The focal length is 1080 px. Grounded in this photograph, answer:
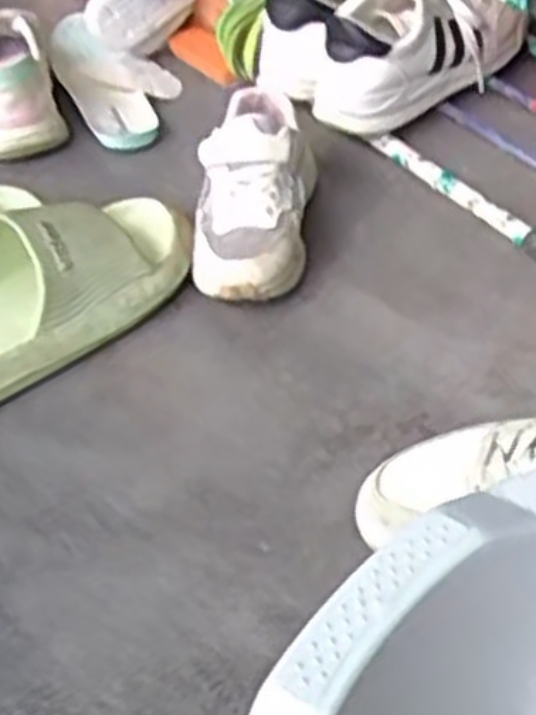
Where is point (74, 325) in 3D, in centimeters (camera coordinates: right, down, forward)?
(-12.7, -2.0, 75.1)

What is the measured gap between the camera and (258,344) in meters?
0.756

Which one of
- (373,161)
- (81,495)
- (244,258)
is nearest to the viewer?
(81,495)

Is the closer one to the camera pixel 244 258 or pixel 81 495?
pixel 81 495

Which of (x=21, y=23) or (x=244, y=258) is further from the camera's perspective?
(x=21, y=23)

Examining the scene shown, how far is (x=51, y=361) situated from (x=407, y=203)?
0.306 meters

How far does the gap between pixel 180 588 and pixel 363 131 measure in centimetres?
43.8

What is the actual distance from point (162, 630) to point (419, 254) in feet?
1.181

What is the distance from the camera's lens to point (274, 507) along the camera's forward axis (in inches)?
25.64

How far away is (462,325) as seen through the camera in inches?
29.18

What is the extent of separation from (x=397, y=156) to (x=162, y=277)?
0.227 meters

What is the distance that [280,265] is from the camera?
762 millimetres

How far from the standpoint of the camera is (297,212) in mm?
784

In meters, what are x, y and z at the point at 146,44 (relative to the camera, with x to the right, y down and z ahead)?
(-0.109, -0.290, 1.048)

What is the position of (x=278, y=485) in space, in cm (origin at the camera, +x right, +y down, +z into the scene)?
(0.7, 7.9, 66.3)

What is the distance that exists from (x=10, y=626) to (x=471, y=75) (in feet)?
1.924

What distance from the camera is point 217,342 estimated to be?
761 millimetres

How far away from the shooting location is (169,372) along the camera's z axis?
0.740 m

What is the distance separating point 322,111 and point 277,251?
19.7cm

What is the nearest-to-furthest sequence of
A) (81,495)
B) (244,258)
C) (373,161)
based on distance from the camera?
(81,495) → (244,258) → (373,161)

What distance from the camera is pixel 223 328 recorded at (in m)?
0.774

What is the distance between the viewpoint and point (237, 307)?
779mm
